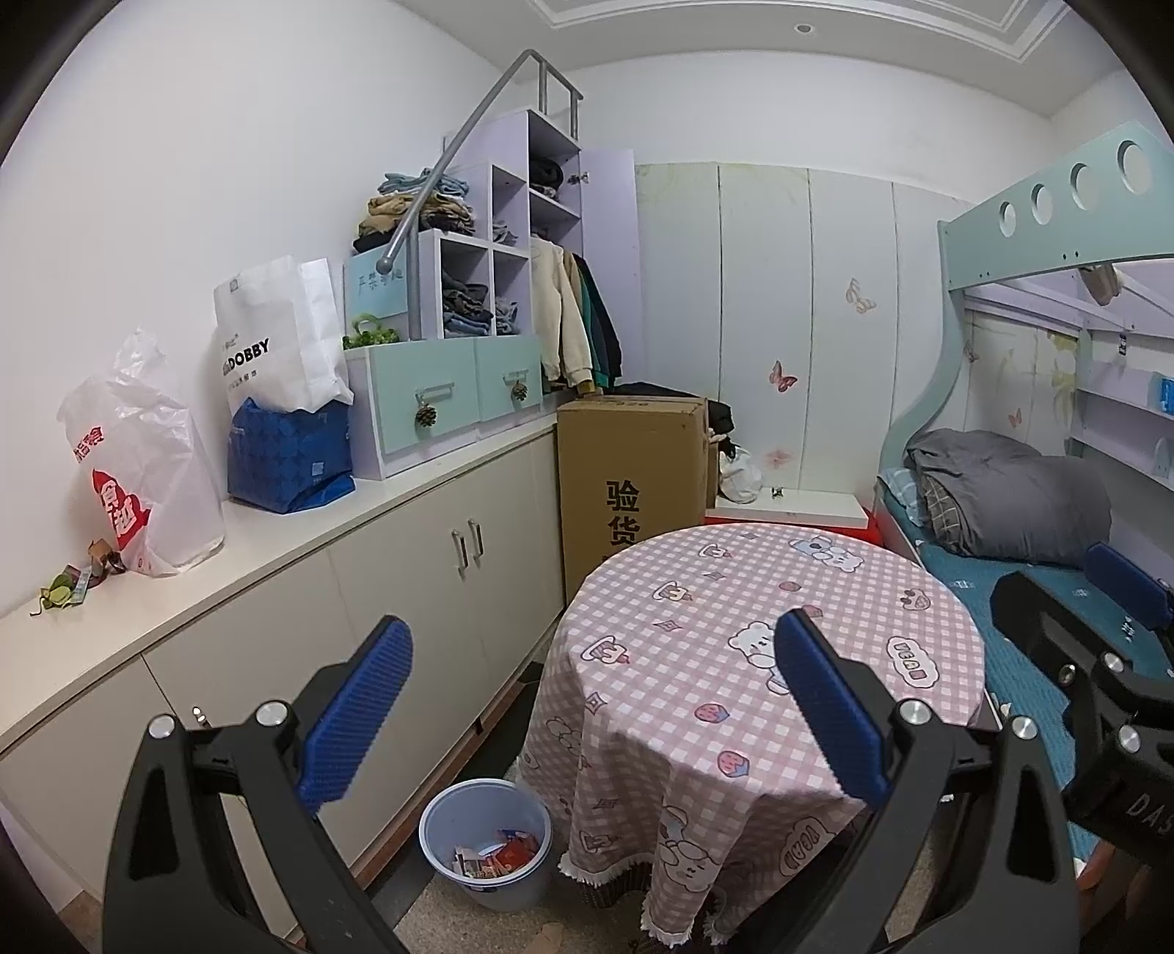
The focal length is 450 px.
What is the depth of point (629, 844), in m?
0.45
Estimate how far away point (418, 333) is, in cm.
101.7
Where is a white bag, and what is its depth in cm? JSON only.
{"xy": [279, 323], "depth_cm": 67.0}
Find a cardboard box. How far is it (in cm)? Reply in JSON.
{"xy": [633, 459], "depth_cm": 136.2}
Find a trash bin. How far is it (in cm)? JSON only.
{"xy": [467, 816], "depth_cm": 72.5}
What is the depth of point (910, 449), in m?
1.55
